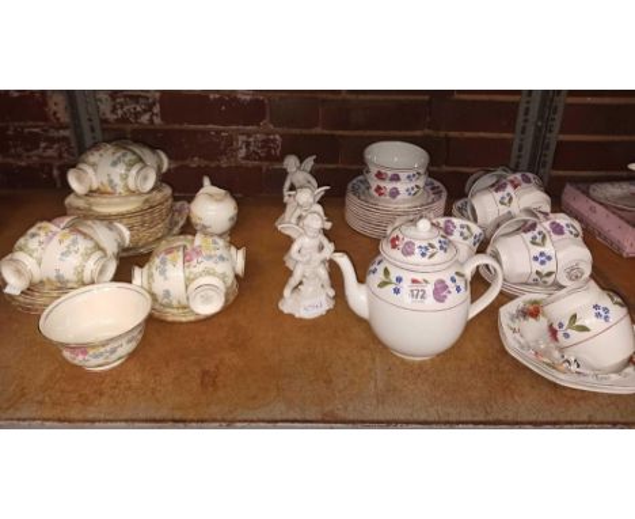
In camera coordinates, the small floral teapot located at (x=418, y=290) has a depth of 1.2 meters.
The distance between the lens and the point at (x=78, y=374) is 1.2 meters.
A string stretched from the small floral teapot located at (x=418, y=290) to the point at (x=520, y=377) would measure 0.2 meters.
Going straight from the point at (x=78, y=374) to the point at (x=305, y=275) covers 0.4 meters.
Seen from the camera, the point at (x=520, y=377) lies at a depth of 1.2 meters.
